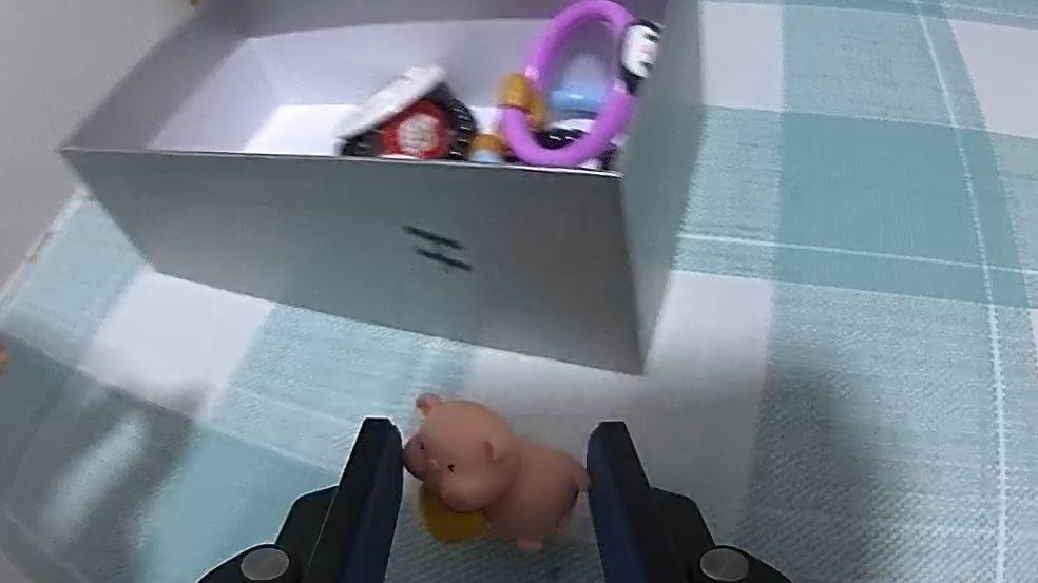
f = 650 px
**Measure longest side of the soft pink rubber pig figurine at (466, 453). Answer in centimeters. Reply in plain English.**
End to end, the soft pink rubber pig figurine at (466, 453) spans about 3.2 cm.

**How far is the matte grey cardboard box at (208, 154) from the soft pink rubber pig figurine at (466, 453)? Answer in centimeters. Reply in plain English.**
Measured in 3D, the distance from the matte grey cardboard box at (208, 154) to the soft pink rubber pig figurine at (466, 453) is 9.1 cm.

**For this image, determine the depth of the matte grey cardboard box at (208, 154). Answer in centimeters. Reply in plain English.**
Measured from the camera, the matte grey cardboard box at (208, 154) is 14.1 cm away.

